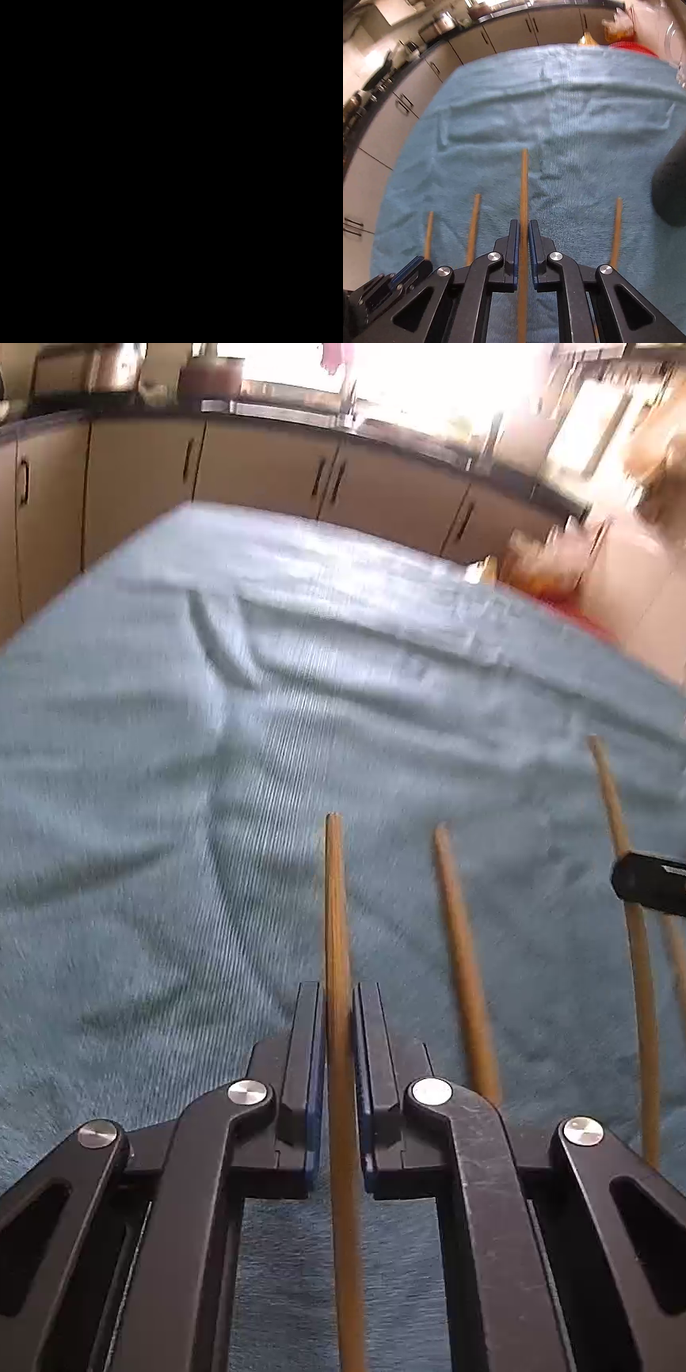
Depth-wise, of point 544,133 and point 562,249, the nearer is point 562,249.
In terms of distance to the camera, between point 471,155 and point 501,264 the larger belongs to point 471,155.
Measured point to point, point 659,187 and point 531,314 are 6.4 in apart.
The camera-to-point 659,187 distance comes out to 3.9 in.
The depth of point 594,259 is 4.4 in.
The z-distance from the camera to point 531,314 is 4.0 in.
